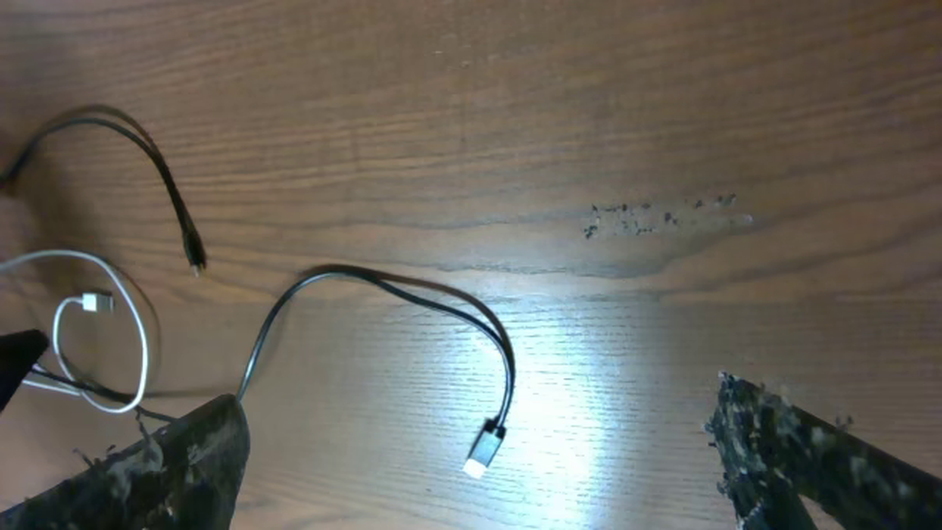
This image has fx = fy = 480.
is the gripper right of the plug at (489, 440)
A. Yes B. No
B
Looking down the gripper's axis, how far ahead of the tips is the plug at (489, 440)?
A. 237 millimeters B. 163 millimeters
B
